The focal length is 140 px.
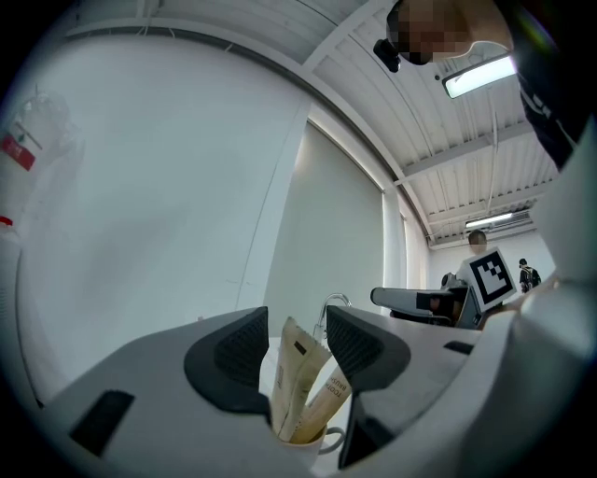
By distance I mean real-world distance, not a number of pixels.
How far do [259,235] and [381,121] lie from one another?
201.6cm

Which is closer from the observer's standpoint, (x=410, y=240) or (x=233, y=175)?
(x=233, y=175)

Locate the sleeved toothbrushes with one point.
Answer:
(298, 378)

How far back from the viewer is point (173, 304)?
0.323 meters

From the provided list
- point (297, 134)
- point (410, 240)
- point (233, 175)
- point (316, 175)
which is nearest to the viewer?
point (233, 175)

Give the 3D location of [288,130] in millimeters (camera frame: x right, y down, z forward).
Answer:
(-60, -699, 766)

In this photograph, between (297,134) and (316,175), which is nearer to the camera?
(297,134)

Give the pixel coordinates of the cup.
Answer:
(310, 439)

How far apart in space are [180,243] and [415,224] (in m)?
3.553

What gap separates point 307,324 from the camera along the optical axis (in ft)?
2.622

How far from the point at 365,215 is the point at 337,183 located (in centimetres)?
51.6

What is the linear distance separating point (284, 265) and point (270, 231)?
0.297 metres

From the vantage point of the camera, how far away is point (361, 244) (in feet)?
4.391

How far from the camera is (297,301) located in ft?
2.621

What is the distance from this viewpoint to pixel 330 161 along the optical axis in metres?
1.301

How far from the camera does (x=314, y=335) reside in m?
0.534

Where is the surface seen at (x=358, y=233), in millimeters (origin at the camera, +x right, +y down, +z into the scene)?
(605, -56, 1341)

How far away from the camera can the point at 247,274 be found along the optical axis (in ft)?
1.575

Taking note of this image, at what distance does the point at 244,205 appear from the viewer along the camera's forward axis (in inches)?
20.66
